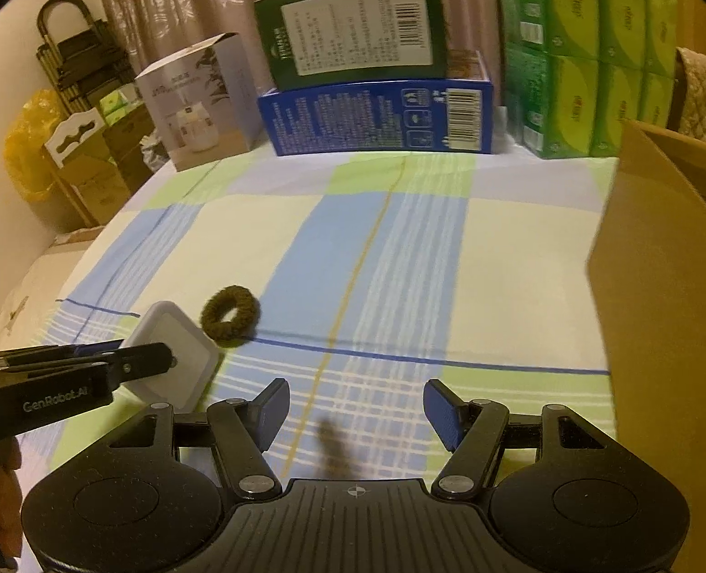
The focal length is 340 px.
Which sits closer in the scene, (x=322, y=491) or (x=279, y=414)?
(x=322, y=491)

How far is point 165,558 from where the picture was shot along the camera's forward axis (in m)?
0.032

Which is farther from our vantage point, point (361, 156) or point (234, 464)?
point (361, 156)

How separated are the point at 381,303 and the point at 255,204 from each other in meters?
0.200

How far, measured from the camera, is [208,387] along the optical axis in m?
0.216

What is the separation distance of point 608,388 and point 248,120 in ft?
1.758

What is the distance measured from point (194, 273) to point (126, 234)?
189mm

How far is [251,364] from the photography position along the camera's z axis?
0.734 ft

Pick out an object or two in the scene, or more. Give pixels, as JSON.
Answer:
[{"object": "open brown cardboard box", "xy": [657, 308]}]

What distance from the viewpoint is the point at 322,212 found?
1.065 feet

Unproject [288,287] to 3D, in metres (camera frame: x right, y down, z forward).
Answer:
(-0.051, 0.001, 0.266)

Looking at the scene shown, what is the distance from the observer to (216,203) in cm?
37.7

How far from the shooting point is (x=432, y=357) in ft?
0.671

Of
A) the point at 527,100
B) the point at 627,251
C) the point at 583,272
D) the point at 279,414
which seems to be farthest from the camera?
the point at 527,100

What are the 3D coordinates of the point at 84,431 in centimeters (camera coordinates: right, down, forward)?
(-22.6, 11.7, 19.9)

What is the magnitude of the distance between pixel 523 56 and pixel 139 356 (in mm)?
444

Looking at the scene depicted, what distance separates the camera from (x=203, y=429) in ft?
0.267

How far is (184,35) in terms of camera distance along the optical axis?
112.0cm
